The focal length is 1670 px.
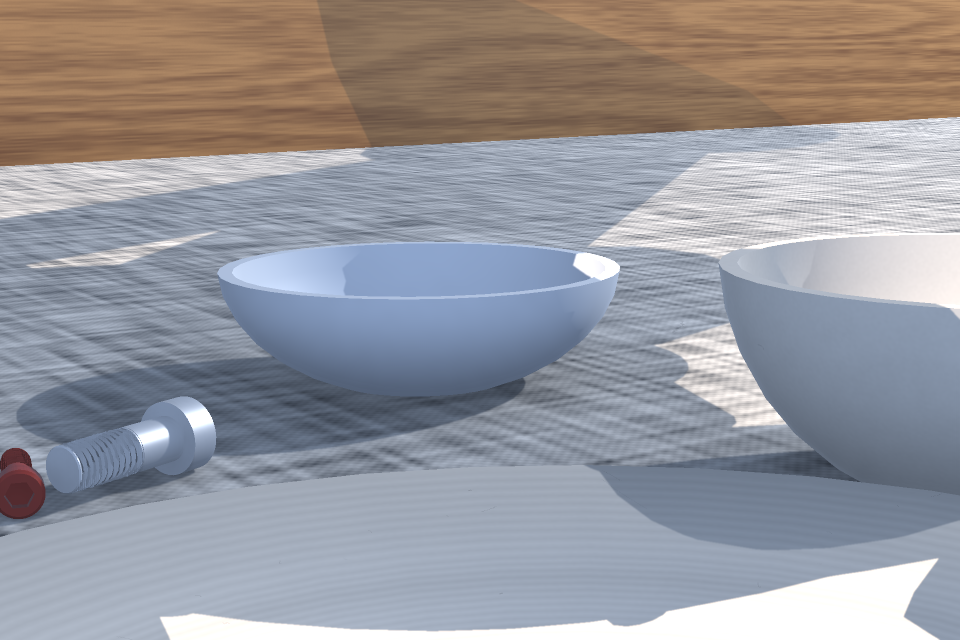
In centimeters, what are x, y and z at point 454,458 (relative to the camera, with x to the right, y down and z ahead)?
(-0.4, 2.4, 28.8)

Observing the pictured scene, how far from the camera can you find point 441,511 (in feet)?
0.696

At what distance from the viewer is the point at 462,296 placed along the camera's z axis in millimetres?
312

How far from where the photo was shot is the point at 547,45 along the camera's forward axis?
1094 mm

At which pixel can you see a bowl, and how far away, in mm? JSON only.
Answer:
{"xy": [419, 328], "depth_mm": 311}

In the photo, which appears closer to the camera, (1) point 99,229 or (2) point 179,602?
(2) point 179,602

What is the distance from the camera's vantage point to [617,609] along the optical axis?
0.638 feet

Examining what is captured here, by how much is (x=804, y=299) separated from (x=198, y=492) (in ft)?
0.330

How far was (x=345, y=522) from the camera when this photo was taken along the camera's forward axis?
8.19 inches

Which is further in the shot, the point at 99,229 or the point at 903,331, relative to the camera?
the point at 99,229

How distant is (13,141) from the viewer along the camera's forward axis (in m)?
0.909

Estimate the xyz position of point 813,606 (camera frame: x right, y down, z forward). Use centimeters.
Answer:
(3.8, 3.3, 19.1)

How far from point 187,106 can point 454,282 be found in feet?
1.998

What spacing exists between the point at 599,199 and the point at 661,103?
1.493ft

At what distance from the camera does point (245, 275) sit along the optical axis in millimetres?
358

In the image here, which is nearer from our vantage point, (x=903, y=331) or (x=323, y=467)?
(x=903, y=331)

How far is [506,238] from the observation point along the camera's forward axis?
585 mm

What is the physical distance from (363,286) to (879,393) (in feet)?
0.560
